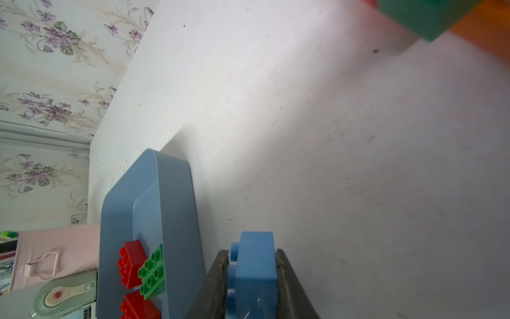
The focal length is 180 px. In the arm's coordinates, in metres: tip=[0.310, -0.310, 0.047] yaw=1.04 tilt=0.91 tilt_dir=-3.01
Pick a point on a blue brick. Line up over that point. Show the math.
Blue brick: pixel (255, 276)
Where the gripper would land: (286, 243)
Gap right in the picture: about 0.017 m (measured parallel to the ground, though from here the point appears left of the landing spot)
Gap up in the picture: about 0.001 m
Picture right, in the arm's axes = (cos(yaw), sin(yaw)) = (cos(1.04), sin(1.04)) = (0.506, 0.862)
Picture up, in the arm's axes = (-sin(yaw), cos(yaw)) = (-0.862, 0.506)
Move = gap right * picture right + gap up * picture up = 0.017 * (0.506, 0.862) + 0.001 * (-0.862, 0.506) = (0.008, 0.015) m
Goal = tip + move = (0.310, -0.310) + (0.008, 0.015) = (0.318, -0.295) m
Length of the move = sqrt(0.008^2 + 0.015^2) = 0.017 m
Lined up to begin with (within 0.02 m)? 0.017 < 0.02, so yes
